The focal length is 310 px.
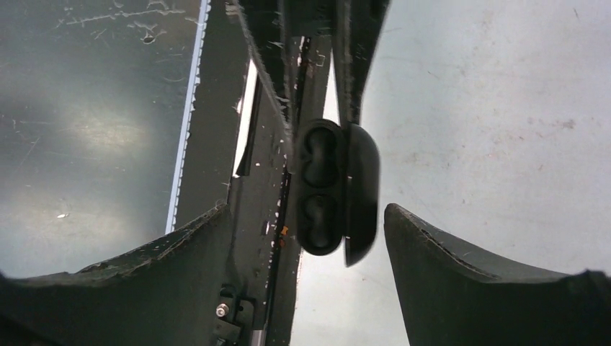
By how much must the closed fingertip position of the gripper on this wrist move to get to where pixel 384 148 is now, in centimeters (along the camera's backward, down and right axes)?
(-19.8, -4.6, 8.6)

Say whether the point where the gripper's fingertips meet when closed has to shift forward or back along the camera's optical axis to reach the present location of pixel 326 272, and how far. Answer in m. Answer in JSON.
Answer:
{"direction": "forward", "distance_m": 0.199}

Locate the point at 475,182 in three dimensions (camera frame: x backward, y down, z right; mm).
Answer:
(-338, 10, 183)

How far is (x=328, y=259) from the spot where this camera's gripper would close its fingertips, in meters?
0.22

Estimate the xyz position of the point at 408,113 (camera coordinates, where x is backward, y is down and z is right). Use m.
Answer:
(-0.347, -0.067, 0.113)

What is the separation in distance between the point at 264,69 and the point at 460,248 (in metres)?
0.10

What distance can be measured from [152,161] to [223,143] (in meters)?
0.09

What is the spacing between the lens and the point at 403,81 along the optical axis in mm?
349

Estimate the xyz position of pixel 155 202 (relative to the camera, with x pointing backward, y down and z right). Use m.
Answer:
(-0.363, 0.035, -0.179)

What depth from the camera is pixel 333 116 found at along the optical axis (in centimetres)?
35.4

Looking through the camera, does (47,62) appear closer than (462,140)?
No

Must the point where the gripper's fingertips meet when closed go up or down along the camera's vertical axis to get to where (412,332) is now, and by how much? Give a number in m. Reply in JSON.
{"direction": "down", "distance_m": 0.039}

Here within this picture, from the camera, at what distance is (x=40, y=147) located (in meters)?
0.38

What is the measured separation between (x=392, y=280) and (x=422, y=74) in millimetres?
232

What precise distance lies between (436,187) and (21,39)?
53.3 centimetres

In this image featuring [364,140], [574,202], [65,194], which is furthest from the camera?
[65,194]

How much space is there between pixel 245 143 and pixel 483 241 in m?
0.28

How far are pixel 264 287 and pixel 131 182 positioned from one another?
20.0cm

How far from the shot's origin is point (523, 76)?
0.34 m

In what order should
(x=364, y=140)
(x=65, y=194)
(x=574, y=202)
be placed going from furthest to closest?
(x=65, y=194) > (x=574, y=202) > (x=364, y=140)

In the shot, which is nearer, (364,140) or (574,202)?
(364,140)

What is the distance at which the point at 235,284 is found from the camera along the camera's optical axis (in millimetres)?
352

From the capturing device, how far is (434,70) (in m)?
0.35

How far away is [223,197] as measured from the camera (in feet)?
1.17

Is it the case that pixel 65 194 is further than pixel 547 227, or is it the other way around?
pixel 65 194

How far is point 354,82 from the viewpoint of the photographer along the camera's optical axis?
13.6 centimetres

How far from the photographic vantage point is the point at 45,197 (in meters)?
0.37
